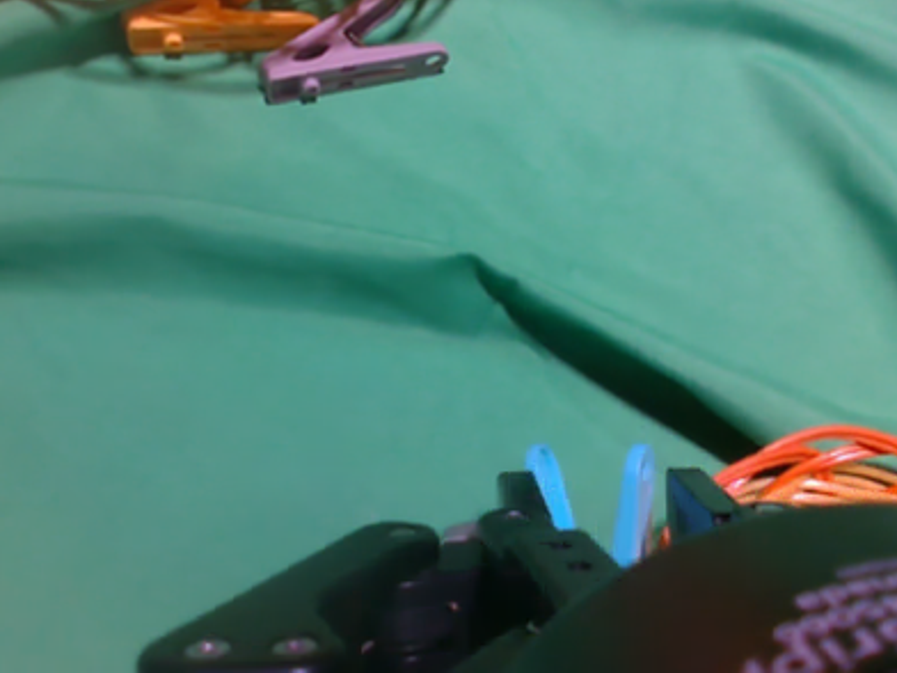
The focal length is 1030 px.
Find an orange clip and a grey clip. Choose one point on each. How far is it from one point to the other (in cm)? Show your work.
Orange clip: at (200, 33), depth ~ 30.3 cm
Grey clip: at (348, 60), depth ~ 30.7 cm
Difference in the image plane ~ 4.4 cm
Depth difference = 30.7 - 30.3 = 0.4 cm
Total distance = sqrt(difference in the image plane**2 + depth difference**2) = sqrt(4.4**2 + 0.4**2) = 4.4 cm
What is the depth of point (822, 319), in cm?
30.3
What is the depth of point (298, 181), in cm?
29.7
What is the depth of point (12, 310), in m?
0.269
